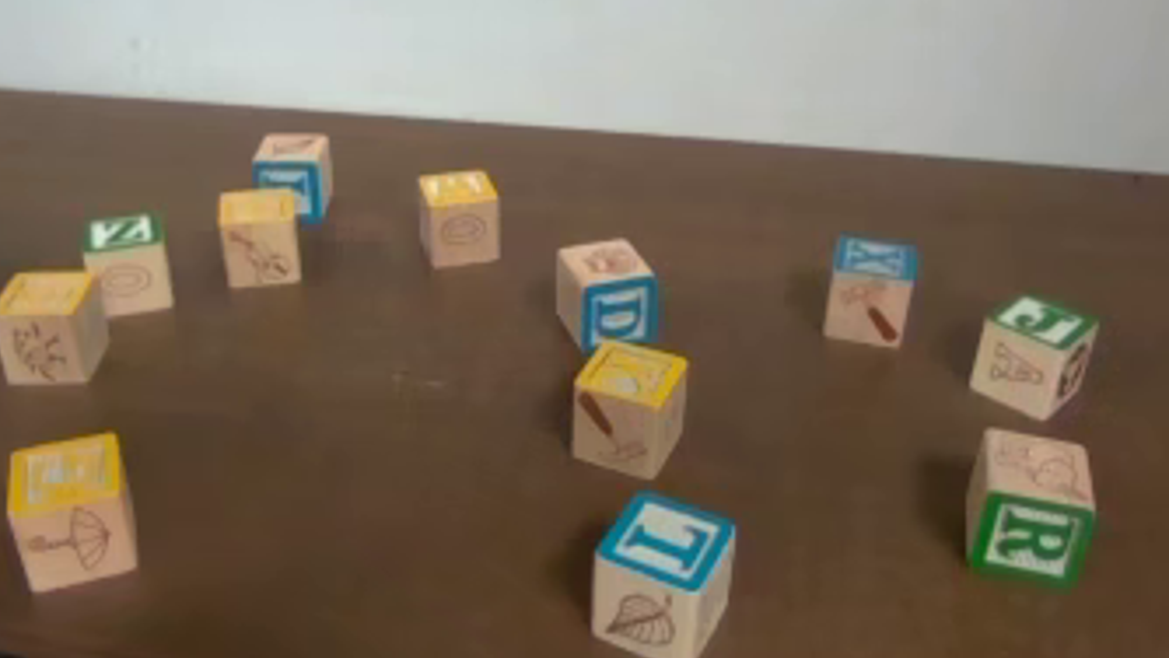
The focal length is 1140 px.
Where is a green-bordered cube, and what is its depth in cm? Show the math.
Position in the image: (1030, 502)
Endpoints: (1019, 574), (1044, 440)
Span in pixels = sqrt((1044 - 1019)^2 + (574 - 440)^2) = 136 px
Physical span: about 4.2 cm
Distance = focal length * physical span / span in pixels = 1140 * 4.2 / 136 = 35.2 cm
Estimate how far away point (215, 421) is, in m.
0.40
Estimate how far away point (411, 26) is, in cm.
62.0
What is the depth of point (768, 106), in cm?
61.2
